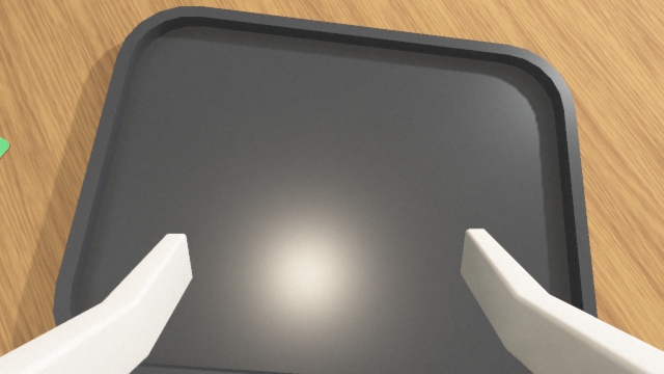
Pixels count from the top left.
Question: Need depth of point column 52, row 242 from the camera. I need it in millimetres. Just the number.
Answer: 201

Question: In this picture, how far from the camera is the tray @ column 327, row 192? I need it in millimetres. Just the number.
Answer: 218

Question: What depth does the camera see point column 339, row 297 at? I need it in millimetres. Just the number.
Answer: 203

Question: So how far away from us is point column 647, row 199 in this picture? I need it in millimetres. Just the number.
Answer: 237

